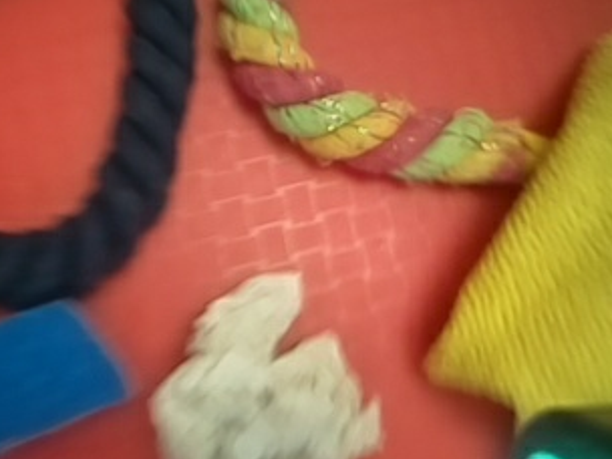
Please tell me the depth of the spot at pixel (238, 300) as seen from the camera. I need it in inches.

5.8

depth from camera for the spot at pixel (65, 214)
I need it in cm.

15.4

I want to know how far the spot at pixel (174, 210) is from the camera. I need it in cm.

15.9

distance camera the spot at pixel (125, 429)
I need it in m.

0.151

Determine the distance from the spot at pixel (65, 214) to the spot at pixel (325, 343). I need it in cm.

6.8

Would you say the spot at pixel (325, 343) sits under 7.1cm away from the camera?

No.

